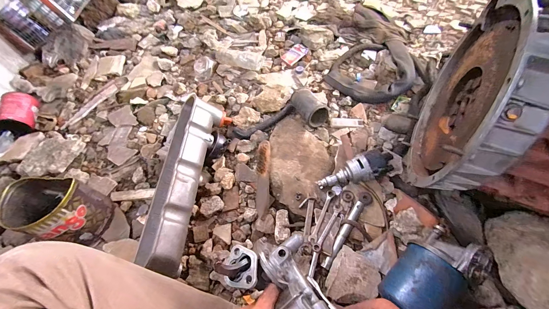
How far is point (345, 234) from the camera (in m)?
0.590
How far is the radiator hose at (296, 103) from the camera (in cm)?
79.6
